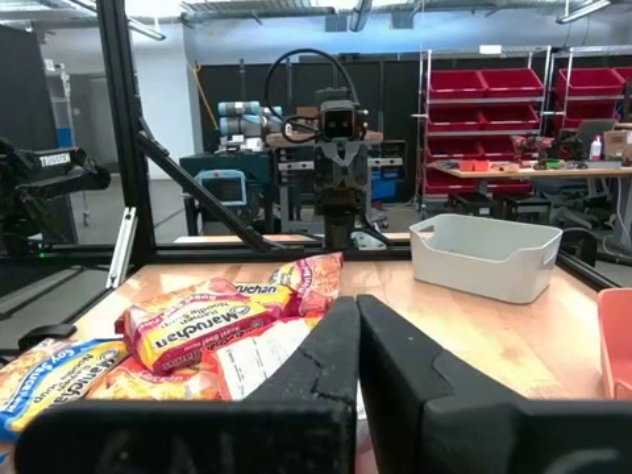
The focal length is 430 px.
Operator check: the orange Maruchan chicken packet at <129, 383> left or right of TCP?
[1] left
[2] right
[1]
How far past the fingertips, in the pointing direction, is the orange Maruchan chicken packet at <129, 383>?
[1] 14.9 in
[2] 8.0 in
[2]
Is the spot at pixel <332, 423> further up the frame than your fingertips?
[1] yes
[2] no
[2]
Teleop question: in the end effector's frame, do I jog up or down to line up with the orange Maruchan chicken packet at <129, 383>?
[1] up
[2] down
[2]
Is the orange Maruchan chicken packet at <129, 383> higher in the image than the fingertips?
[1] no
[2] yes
[1]
